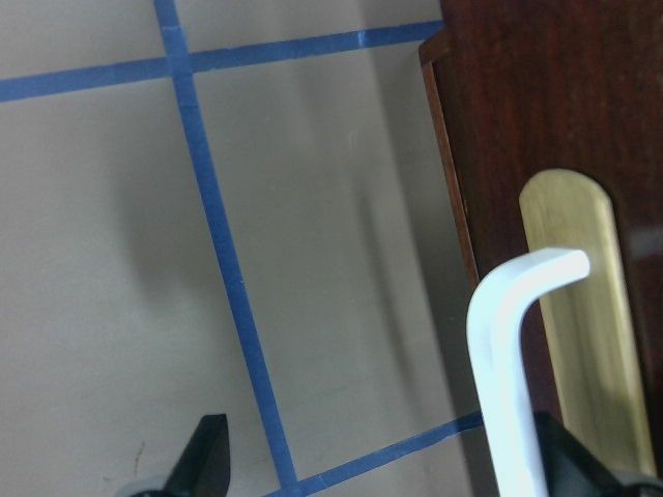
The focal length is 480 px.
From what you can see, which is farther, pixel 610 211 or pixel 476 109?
pixel 476 109

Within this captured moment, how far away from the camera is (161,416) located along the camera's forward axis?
9.87 inches

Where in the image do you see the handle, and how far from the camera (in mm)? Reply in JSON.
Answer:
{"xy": [508, 353], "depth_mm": 134}

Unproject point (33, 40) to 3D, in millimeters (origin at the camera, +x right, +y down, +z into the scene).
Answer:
(-141, -98, 224)

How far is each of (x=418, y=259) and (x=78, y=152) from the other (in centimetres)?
19.0

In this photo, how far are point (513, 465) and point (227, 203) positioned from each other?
0.182 meters

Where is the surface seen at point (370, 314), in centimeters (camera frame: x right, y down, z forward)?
(2.1, 3.7, 28.1)

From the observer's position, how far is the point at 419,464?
0.296m

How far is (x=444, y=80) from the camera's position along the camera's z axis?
26.5cm

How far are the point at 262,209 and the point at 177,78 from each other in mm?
79

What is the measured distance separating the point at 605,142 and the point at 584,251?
0.103 ft

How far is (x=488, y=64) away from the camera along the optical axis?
168 mm

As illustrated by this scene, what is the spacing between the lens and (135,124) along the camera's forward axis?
239 millimetres

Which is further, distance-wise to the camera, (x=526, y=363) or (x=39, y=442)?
(x=39, y=442)

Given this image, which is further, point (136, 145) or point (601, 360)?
point (136, 145)

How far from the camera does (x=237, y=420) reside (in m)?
0.262

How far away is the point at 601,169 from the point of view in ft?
0.448

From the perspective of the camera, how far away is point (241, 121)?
9.99 inches
